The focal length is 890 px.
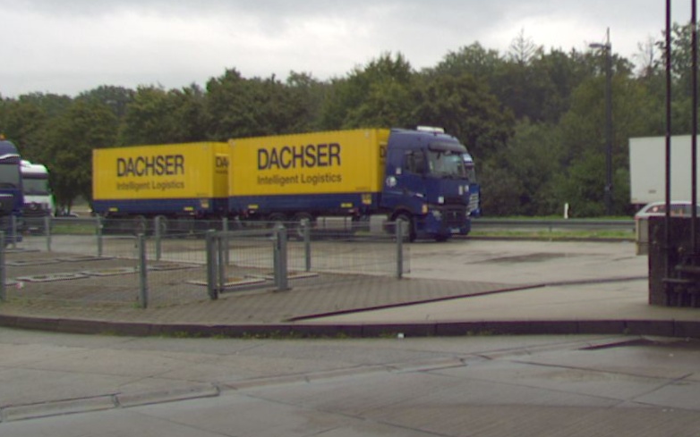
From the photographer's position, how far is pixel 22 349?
9939 millimetres

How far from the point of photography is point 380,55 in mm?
58618

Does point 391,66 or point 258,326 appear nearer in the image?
point 258,326

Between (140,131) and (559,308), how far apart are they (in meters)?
58.0

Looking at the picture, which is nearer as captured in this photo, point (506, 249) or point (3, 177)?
point (506, 249)

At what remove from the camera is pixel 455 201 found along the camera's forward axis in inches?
1218

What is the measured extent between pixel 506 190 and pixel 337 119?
12.5 metres

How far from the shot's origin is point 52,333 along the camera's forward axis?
11045 millimetres

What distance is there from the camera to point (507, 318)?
31.5 feet

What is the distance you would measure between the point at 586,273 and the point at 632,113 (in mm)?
31800

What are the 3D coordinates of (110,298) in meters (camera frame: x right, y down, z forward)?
(-3.28, 1.07, 13.05)

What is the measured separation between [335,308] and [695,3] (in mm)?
5523

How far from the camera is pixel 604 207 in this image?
45.6 m

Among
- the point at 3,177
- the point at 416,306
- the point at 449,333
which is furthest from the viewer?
the point at 3,177

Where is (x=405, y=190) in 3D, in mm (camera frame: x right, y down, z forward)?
(1974, -932, 30910)

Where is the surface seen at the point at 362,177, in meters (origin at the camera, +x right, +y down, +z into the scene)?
(0.50, -1.44, 32.15)

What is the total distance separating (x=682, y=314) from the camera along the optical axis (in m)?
9.59

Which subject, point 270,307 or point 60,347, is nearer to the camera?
point 60,347

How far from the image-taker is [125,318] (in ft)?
36.5

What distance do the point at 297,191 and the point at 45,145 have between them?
4473 centimetres

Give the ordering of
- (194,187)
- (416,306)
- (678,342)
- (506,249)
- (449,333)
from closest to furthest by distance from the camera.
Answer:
(678,342)
(449,333)
(416,306)
(506,249)
(194,187)

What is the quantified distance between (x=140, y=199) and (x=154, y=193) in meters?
0.89

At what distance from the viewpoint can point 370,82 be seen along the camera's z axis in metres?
54.8
